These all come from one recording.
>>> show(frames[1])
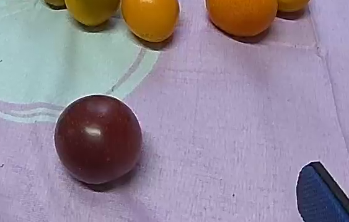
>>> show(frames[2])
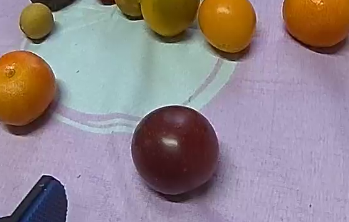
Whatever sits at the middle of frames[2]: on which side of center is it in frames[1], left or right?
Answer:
Left
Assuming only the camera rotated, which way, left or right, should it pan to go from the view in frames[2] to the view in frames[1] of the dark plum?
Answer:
Right
